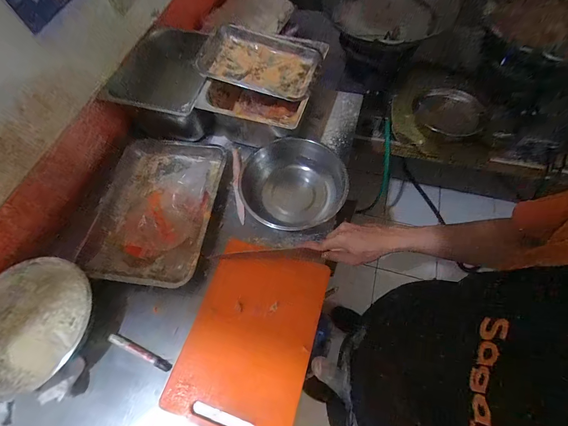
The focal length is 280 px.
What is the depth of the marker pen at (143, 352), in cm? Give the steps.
Edges: (109, 335), (171, 368)
Physical span parallel to the image plane ≈ 14.1 cm
Apparent span = sqrt((171 - 109)^2 + (368 - 335)^2) = 70 px
Depth = focal length * physical span / apparent span = 280 * 14.1 / 70 = 56.4 cm
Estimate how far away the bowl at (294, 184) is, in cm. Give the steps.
Edges: (239, 183), (348, 183)
Physical span parallel to the image plane ≈ 26.9 cm
Apparent span = 348 - 239 = 109 px
Depth = focal length * physical span / apparent span = 280 * 26.9 / 109 = 69.1 cm
